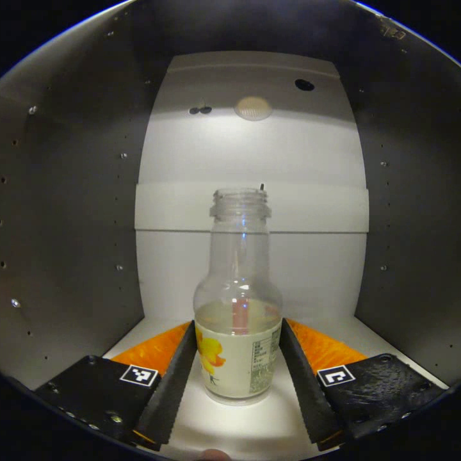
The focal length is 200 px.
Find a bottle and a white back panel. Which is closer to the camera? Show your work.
Bottle: at (237, 320), depth ~ 10.1 cm
White back panel: at (253, 153), depth ~ 25.0 cm
Compare the depths: 10.1 < 25.0
Closer to the camera: bottle
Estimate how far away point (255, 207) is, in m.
0.111
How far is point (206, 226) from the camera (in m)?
0.245
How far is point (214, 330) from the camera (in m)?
0.102
